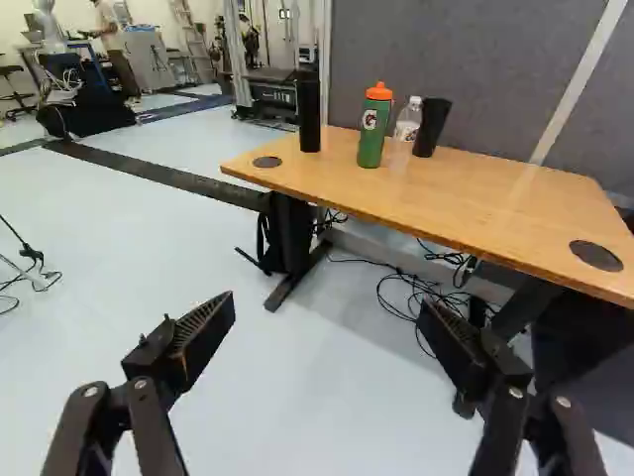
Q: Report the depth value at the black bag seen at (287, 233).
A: 103.2cm, roughly.
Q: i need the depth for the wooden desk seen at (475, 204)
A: It's 58.0cm away.
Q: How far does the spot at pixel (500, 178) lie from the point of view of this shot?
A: The depth is 69.5cm.
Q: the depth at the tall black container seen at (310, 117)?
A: It's roughly 72.8cm from the lens.
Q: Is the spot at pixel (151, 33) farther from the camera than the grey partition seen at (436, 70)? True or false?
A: True.
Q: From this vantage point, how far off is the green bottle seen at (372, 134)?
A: Roughly 65.3cm.
